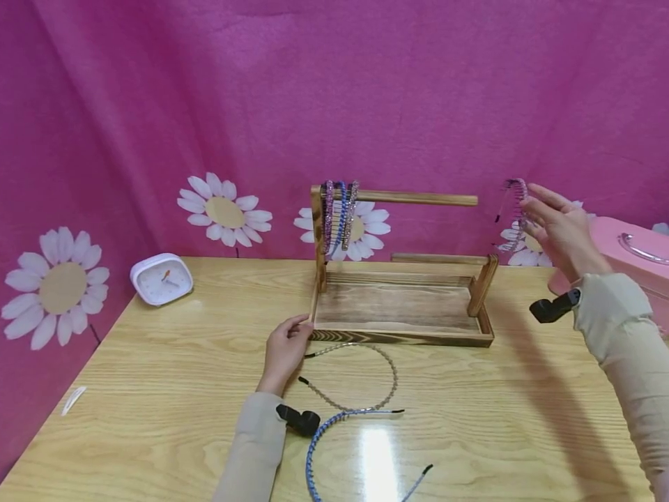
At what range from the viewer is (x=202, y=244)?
0.735 m

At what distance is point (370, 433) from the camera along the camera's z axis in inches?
18.28

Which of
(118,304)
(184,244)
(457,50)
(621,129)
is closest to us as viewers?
(457,50)

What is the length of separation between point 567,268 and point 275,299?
469 millimetres

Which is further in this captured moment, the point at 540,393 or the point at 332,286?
the point at 332,286

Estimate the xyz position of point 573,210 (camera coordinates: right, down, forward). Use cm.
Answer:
(30.4, -5.7, 43.6)

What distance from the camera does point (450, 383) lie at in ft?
1.707

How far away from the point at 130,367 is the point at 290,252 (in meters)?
0.348

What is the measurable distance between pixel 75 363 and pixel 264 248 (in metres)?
0.364

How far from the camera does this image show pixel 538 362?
1.772 ft

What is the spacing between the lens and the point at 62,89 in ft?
1.565

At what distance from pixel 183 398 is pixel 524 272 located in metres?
0.663

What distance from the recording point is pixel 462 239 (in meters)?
0.682

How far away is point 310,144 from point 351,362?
15.44 inches

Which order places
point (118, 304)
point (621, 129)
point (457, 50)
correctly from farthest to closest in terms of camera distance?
point (118, 304)
point (621, 129)
point (457, 50)

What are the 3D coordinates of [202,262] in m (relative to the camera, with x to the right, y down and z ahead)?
(-0.280, 0.027, 0.748)

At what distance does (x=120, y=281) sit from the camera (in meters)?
0.618

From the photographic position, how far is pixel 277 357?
1.612 ft

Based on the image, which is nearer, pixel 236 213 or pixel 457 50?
pixel 457 50

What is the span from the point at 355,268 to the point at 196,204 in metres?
0.335

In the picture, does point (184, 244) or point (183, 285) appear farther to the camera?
point (184, 244)

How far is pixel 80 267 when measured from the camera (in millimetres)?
508

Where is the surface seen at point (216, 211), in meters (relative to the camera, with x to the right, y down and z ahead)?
(-0.225, -0.085, 0.671)
